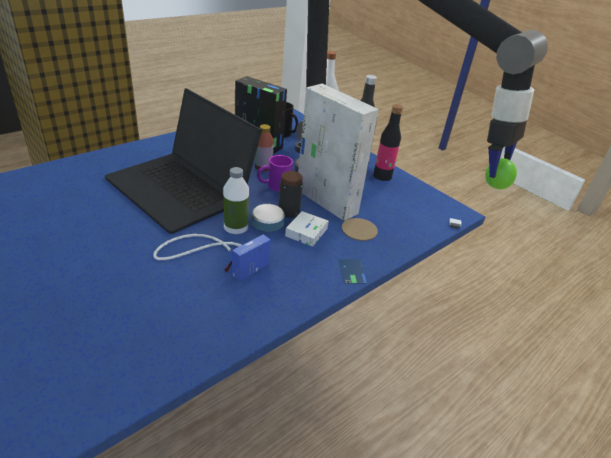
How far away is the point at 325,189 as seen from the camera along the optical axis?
1290 mm

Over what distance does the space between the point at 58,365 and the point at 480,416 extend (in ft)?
4.37

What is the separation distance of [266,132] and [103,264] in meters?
0.59

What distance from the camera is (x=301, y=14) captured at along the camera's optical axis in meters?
2.27

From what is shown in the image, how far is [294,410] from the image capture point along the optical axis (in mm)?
1556

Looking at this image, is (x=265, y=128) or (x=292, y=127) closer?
(x=265, y=128)

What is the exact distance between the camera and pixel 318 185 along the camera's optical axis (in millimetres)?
1305

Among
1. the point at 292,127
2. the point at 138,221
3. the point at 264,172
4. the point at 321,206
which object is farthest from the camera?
the point at 292,127

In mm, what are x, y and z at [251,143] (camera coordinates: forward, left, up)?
(1237, 140, 224)

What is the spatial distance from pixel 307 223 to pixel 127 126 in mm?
1415

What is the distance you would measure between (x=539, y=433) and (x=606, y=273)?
1.09 metres

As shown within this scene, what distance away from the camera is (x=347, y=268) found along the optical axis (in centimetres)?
112.7

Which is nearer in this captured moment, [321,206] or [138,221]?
[138,221]

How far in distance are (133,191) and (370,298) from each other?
1105mm

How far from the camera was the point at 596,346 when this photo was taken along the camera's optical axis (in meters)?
1.91

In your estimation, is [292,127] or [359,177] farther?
[292,127]

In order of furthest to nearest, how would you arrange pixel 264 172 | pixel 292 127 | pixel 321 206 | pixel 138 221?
pixel 292 127, pixel 264 172, pixel 321 206, pixel 138 221

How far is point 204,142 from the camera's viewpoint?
4.462ft

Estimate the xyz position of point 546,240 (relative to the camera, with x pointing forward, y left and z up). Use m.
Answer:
(2.467, -1.250, -0.061)

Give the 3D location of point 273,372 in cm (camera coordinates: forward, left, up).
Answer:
(166.4, 11.4, -50.4)

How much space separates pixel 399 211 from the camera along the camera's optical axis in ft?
4.42

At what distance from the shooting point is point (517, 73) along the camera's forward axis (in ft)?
3.10

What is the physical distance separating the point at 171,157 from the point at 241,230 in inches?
16.37
